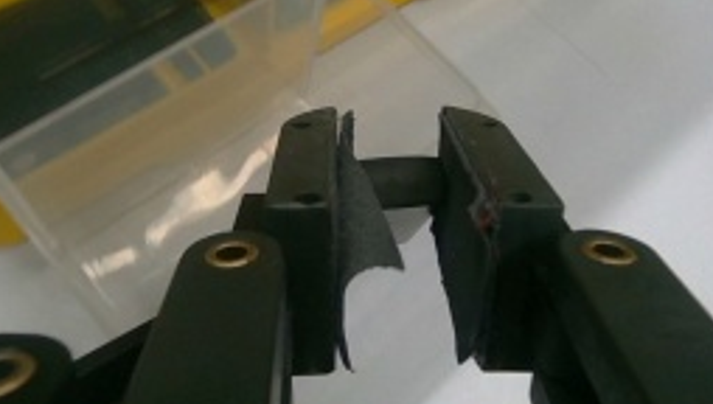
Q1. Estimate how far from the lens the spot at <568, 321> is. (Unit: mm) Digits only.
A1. 74

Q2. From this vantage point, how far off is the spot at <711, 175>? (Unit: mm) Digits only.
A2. 306

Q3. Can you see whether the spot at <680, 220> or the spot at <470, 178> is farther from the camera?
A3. spot at <680, 220>

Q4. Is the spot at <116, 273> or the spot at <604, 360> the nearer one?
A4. spot at <604, 360>

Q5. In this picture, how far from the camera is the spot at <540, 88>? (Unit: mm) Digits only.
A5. 311

